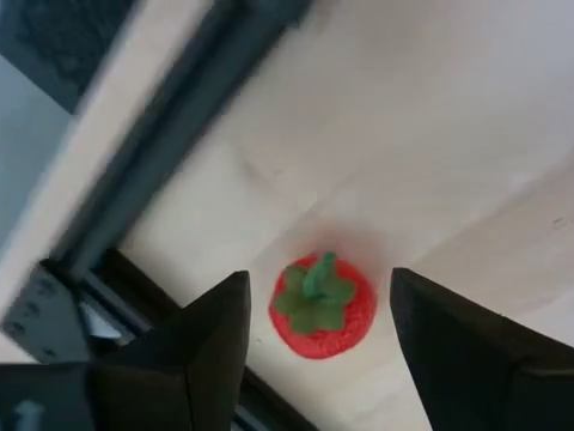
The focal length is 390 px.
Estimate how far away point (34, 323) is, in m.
0.193
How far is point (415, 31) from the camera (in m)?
0.121
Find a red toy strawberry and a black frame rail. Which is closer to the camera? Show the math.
Red toy strawberry: at (322, 307), depth ≈ 13.9 cm
Black frame rail: at (85, 269), depth ≈ 17.5 cm
Depths: 13.9 < 17.5
Closer: red toy strawberry
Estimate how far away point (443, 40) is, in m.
0.120
